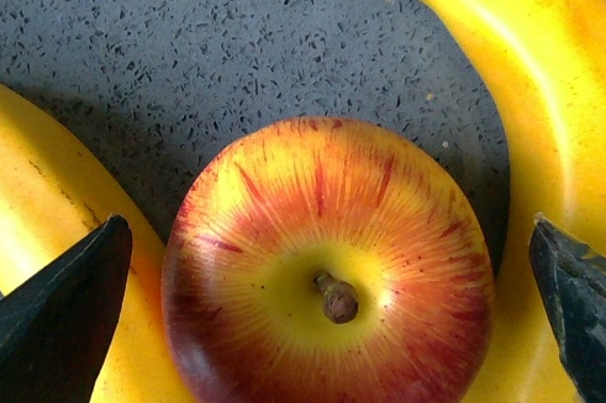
- How far into the scene is the banana at pixel <11, 179>, counting from the camera? Round it.
- 12 centimeters
- How far into the scene is the basket apple at pixel <326, 286>, counting from the camera? Round it.
- 10 centimeters
- side-to-side offset of the banana at pixel <11, 179> from fingertips
Round it.
- 8 centimeters to the left
